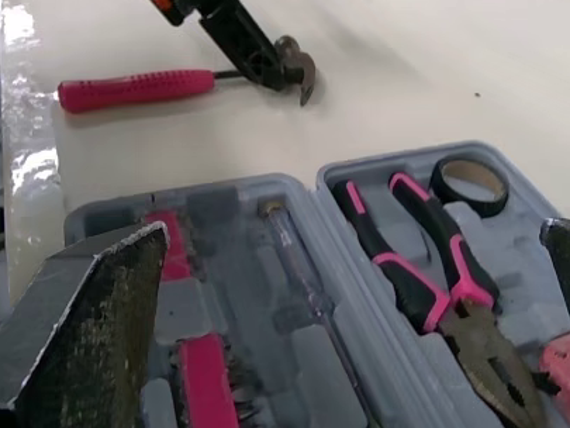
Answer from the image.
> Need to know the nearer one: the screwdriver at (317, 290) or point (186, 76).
the screwdriver at (317, 290)
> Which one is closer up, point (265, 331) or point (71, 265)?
point (71, 265)
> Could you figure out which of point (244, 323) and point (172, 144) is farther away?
point (172, 144)
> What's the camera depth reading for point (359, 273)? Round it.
0.26 metres
